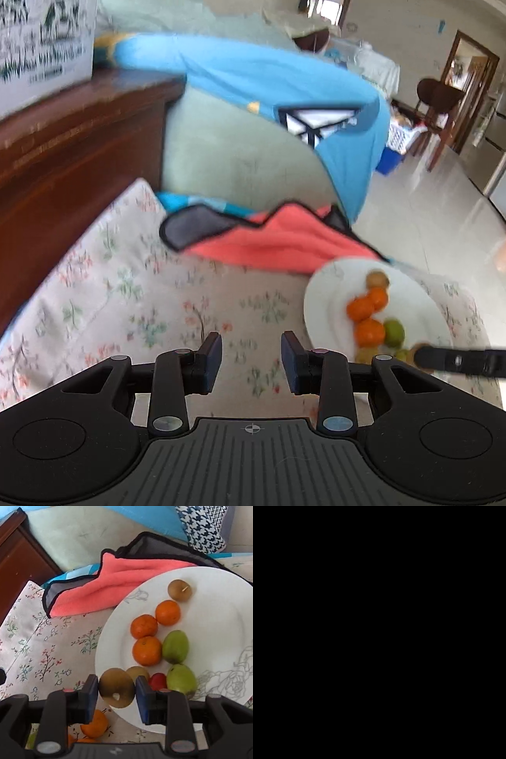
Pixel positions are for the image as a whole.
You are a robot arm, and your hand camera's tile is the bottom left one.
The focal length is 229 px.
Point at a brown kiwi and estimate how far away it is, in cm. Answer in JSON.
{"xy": [117, 688], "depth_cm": 13.5}
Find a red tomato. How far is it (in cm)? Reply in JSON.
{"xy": [157, 681], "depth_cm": 21.2}
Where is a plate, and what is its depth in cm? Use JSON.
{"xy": [235, 611], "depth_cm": 22.3}
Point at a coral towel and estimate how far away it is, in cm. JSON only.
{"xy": [112, 583], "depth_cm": 33.3}
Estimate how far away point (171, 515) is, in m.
0.312
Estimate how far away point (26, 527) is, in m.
0.451
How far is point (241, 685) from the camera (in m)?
0.174
